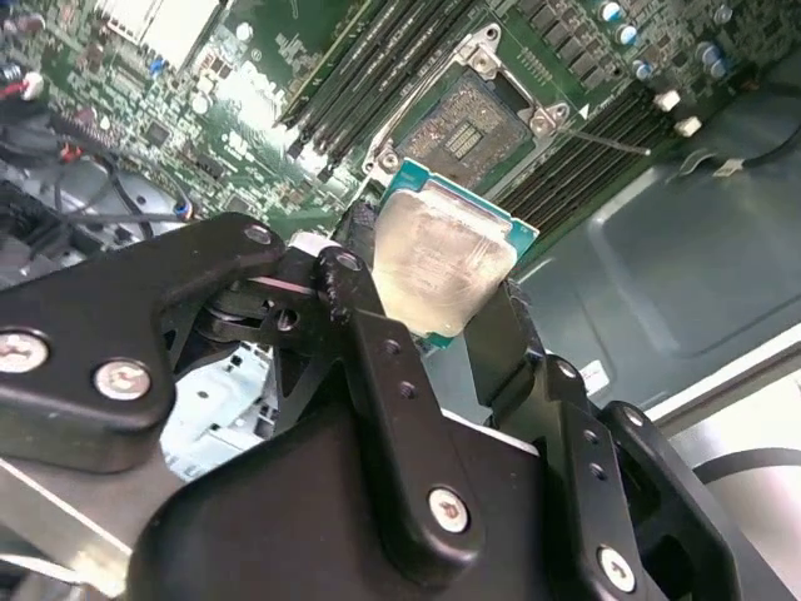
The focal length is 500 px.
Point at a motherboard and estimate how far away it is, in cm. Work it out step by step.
Pixel: (279, 107)
Edge pixels: (68, 119), (707, 119)
Size in pixels = 707 − 68 = 639 px
True size ≈ 35.3 cm
Distance = focal length × true size ÷ size in pixels = 500 × 35.3 ÷ 639 = 27.6 cm
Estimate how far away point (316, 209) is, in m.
0.304
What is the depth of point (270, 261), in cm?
10.2
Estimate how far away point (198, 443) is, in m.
0.310
